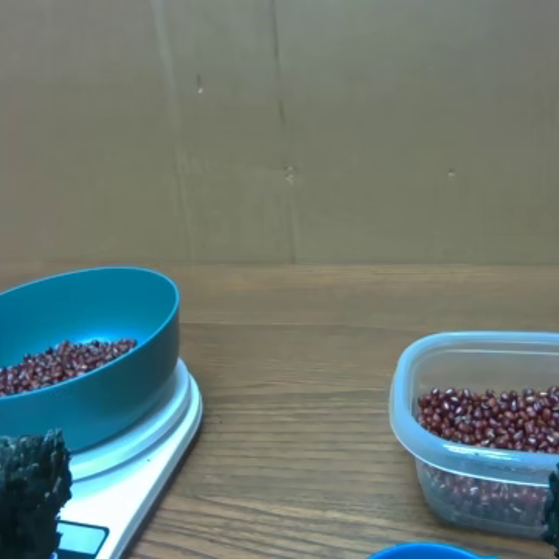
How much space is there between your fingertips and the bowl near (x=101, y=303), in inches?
The bowl near (x=101, y=303) sits 14.3 in from the gripper's fingertips.
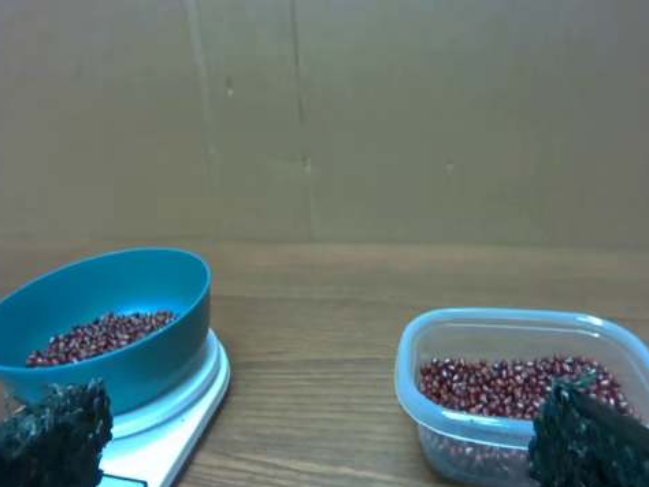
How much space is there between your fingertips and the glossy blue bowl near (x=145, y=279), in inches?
The glossy blue bowl near (x=145, y=279) sits 14.3 in from the gripper's fingertips.
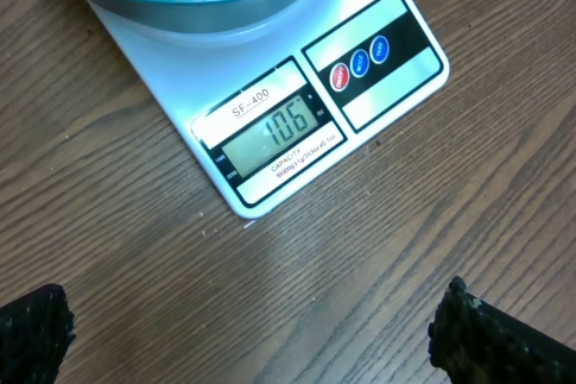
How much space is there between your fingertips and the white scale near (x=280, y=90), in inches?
The white scale near (x=280, y=90) sits 5.4 in from the gripper's fingertips.
